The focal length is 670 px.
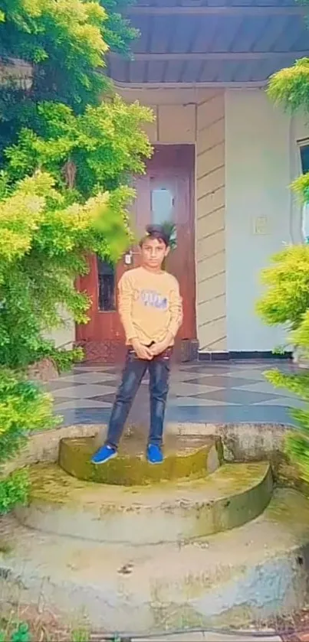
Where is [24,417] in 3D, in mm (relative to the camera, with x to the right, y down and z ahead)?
(-394, 292, 2014)

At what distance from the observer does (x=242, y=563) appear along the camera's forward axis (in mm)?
2150

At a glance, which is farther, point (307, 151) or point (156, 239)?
point (307, 151)

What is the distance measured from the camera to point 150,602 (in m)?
2.06

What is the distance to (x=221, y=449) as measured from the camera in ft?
9.75

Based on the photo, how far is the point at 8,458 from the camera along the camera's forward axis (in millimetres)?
2258

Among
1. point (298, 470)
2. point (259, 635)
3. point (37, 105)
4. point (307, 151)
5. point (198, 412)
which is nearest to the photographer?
point (259, 635)

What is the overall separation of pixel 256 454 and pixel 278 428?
16 centimetres

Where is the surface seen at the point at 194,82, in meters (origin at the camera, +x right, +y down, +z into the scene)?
(0.37, -2.21, 6.16)

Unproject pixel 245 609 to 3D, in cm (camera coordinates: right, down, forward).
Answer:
(29, 93, 214)

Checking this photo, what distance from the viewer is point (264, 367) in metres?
5.75

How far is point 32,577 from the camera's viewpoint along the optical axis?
2152 mm

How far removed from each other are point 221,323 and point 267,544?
4.16 m

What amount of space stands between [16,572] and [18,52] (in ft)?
5.90

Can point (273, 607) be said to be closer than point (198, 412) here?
Yes

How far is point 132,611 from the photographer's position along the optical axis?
2.07 m

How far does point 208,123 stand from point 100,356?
2446mm

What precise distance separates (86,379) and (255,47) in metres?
2.89

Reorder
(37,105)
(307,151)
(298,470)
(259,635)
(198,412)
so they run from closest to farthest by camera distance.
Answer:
(259,635) < (37,105) < (298,470) < (198,412) < (307,151)

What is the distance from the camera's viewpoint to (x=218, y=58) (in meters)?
5.36

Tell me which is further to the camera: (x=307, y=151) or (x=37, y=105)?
(x=307, y=151)

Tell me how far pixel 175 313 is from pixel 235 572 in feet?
3.33

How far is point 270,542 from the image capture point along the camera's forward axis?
7.50 feet
